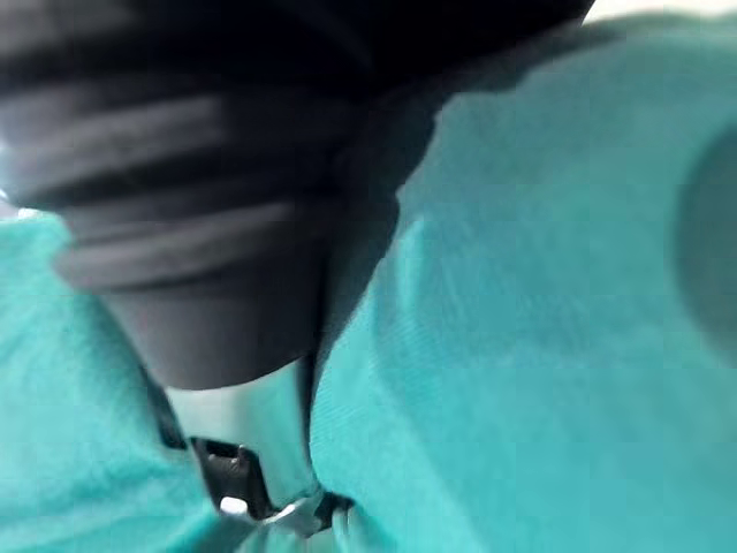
(1) Estimate the distance that separates the spot at (x=481, y=497) and the spot at (x=650, y=525). (in inches)
Solution: 0.7 inches
(2) Out of the spot at (x=650, y=525) and the spot at (x=500, y=52), which is closer in?
A: the spot at (x=650, y=525) B: the spot at (x=500, y=52)
Solution: A
(3) How far from the camera would you say the spot at (x=607, y=220) is?
A: 1.7 inches B: 0.8 inches
Solution: A
(4) Estimate the true distance between the spot at (x=595, y=350) and the spot at (x=500, y=52).
A: 1.4 inches B: 2.8 inches C: 2.0 inches
Solution: C
(5) Say how far the spot at (x=549, y=195) is from the spot at (x=607, y=220). (in inches)
Solution: 0.3 inches
(6) Guess how far the spot at (x=481, y=497) is from the lens.
A: 3.3 inches B: 5.7 inches C: 1.9 inches
Solution: C
